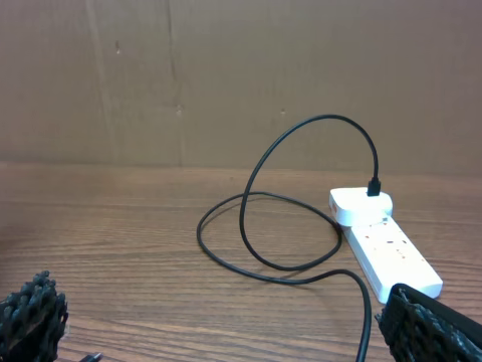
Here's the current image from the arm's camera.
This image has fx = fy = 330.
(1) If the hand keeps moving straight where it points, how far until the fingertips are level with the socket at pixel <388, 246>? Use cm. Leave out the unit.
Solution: 23.2
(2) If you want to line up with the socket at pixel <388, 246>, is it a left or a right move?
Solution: right
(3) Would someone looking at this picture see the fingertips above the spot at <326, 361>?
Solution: yes
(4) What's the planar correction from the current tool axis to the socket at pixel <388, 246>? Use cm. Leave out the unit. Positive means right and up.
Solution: 17.8, -15.0
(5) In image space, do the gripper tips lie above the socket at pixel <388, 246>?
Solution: no
